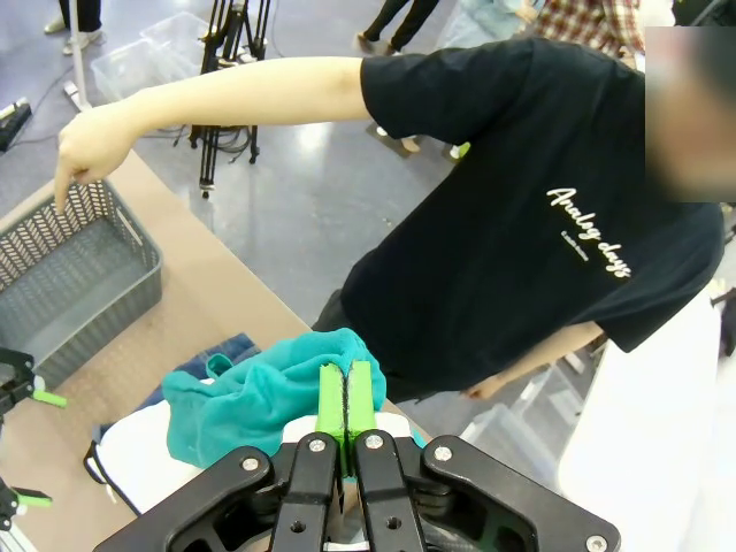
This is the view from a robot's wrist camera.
Pick the nearer of the spot at (77, 342) and the spot at (200, 275).
the spot at (77, 342)
Pick the nearer of the spot at (67, 250) and the spot at (93, 20).
the spot at (67, 250)
Pick the nearer of the spot at (408, 144) and the spot at (93, 321).
the spot at (93, 321)
what depth is the spot at (351, 265) at
Give it in centimeters.
179.1 centimetres
